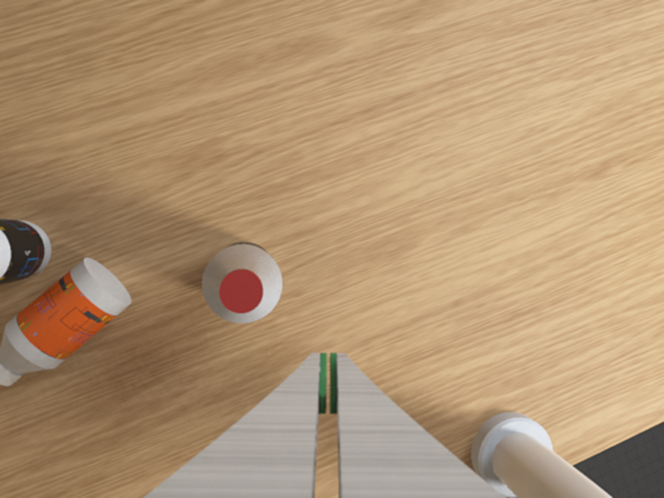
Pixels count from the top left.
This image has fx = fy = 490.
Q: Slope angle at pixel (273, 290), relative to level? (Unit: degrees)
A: 61°
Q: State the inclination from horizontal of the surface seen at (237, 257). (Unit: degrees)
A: 61°
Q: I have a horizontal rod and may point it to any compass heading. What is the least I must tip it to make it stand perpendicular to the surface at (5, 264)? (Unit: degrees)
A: 0°
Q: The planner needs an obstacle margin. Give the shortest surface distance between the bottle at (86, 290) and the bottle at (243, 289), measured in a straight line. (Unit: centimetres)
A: 7.7 cm
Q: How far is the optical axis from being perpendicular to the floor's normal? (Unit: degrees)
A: 80°
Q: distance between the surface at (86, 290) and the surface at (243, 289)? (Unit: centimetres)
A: 17.6 cm
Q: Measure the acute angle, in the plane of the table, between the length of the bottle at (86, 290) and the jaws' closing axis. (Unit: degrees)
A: 42°
